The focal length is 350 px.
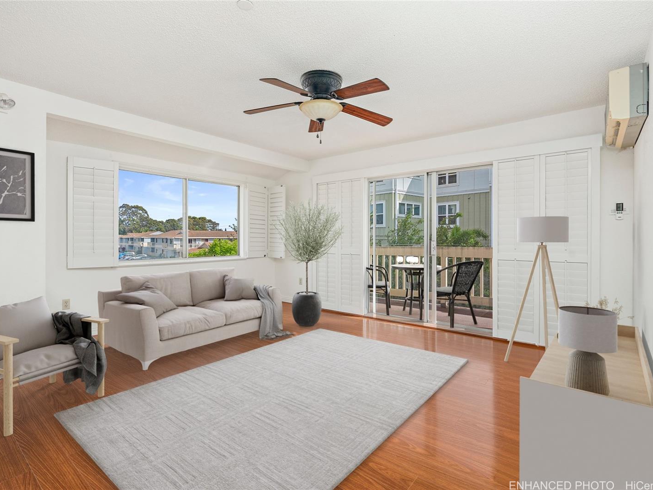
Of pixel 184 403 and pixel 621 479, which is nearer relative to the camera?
pixel 621 479

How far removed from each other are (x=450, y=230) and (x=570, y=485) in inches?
159

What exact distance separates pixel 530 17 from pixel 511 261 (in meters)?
2.75

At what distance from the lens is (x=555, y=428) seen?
4.47ft

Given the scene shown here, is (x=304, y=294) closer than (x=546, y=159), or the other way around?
(x=546, y=159)

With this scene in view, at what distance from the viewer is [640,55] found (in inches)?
102

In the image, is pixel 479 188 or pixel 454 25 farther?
pixel 479 188

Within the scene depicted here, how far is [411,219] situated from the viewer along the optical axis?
526cm

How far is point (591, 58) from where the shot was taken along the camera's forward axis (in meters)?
2.67

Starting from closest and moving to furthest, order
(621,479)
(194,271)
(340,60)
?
1. (621,479)
2. (340,60)
3. (194,271)

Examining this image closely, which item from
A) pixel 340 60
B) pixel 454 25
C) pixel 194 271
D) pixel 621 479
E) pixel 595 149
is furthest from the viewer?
pixel 194 271

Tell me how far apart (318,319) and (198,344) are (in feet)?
5.97

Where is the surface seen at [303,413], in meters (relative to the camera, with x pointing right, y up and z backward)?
(-0.16, -1.17, -2.43)

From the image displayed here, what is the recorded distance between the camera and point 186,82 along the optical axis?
3109mm

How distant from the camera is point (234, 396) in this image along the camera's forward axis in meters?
2.68

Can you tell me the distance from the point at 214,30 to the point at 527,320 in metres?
4.22

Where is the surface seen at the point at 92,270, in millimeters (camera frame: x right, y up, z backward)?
(-2891, -315, -4334)

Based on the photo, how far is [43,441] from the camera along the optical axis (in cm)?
207

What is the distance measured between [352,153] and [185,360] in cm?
392

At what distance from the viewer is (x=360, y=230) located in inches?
219

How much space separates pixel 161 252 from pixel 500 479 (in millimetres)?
4932

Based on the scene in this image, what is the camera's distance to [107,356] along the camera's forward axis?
3.61 m

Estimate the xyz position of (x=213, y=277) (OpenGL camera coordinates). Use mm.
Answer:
(-1467, -421, -4563)
